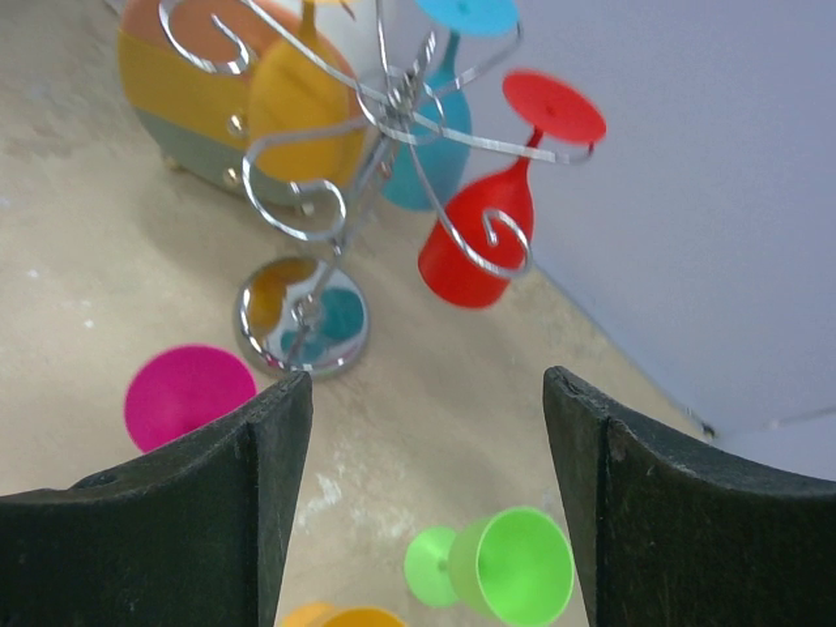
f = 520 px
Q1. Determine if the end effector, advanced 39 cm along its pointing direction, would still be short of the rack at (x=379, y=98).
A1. Nope

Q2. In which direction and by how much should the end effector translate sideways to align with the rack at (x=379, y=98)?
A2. 2.6 cm to the left

